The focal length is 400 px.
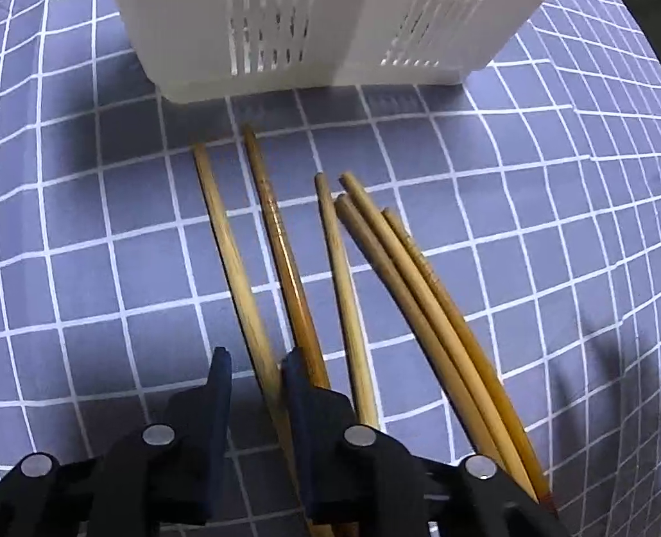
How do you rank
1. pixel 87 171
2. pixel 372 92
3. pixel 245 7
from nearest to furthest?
1. pixel 245 7
2. pixel 87 171
3. pixel 372 92

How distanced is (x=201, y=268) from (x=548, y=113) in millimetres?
181

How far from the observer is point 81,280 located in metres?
0.12

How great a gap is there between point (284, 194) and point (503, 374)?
0.365ft

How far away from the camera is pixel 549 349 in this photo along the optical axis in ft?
0.50

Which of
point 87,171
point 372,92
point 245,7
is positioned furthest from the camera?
point 372,92

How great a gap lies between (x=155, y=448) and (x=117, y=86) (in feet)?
0.45

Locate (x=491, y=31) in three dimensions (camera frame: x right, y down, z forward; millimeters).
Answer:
(62, -83, 116)

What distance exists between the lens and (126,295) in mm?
122

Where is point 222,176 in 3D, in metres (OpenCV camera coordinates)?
(-0.038, -0.033, 0.134)

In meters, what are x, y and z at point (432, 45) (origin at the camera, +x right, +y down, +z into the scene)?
(0.040, -0.079, 0.123)

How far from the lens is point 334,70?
0.13 metres

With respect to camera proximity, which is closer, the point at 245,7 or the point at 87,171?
the point at 245,7

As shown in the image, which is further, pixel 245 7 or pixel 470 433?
pixel 470 433

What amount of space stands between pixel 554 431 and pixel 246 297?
5.89 inches

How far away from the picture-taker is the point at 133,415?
0.12m

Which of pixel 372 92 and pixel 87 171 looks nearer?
pixel 87 171

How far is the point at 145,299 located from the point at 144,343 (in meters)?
0.01

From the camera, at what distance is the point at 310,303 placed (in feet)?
0.44

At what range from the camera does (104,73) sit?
13.0 centimetres

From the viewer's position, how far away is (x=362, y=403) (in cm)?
13.1

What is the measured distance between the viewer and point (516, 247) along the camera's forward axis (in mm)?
154

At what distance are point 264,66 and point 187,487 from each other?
0.13 meters
